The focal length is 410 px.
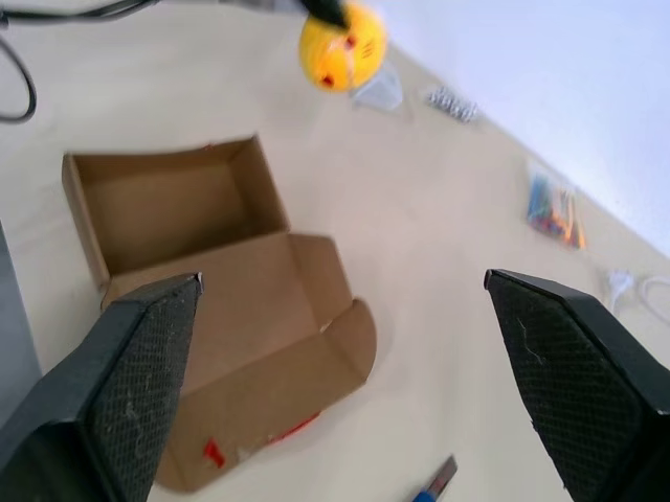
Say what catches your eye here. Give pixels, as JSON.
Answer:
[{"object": "box", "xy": [209, 241]}]

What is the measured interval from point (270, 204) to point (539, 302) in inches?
11.99

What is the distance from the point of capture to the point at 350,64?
285mm

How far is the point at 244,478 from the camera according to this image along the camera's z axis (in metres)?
0.250

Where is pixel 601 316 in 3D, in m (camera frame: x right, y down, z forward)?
(0.048, 0.011, 0.070)

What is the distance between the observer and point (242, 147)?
37.3 cm

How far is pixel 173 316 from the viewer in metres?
0.085

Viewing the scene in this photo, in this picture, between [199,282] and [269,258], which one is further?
[269,258]

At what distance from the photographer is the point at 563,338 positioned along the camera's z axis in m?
0.071

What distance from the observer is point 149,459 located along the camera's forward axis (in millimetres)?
71

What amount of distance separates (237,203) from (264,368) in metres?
0.162

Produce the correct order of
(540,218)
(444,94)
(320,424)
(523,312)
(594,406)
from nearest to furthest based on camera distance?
(594,406)
(523,312)
(320,424)
(540,218)
(444,94)

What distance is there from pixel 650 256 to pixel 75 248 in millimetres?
738

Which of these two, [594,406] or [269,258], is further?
[269,258]

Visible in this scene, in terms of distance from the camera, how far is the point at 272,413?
0.907ft

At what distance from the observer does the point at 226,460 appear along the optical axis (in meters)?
0.249

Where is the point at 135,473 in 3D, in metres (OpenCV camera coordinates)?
(-0.031, 0.036, 0.065)
